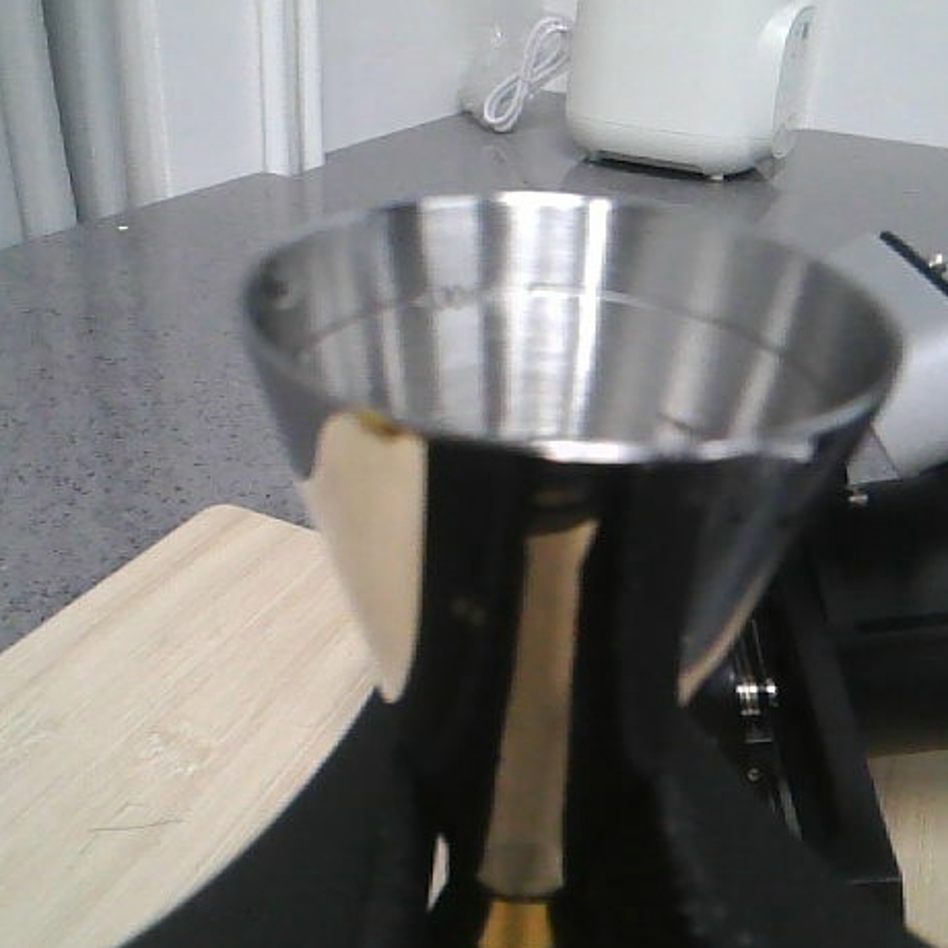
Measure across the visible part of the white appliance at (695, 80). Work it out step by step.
Real size ≈ 22.0 cm
Edge pixels: (569, 80), (804, 80)
Size in pixels = 804 - 569 = 235 px
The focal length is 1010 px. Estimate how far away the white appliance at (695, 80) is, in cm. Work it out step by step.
Depth = focal length · real size / size in pixels = 1010 · 22.0 / 235 = 94.6 cm
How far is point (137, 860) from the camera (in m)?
0.232
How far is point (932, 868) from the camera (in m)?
0.248
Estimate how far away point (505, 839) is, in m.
0.077
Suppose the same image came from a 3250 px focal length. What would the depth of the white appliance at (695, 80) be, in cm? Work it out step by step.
Depth = focal length · real size / size in pixels = 3250 · 22.0 / 235 = 304.3 cm
